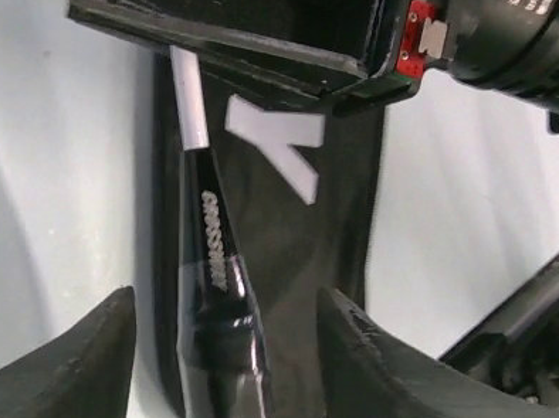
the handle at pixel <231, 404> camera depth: 137 mm
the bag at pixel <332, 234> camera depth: 283 mm
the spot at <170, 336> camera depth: 243 mm
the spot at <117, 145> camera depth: 241 mm
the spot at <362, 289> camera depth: 294 mm
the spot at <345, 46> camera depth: 157 mm
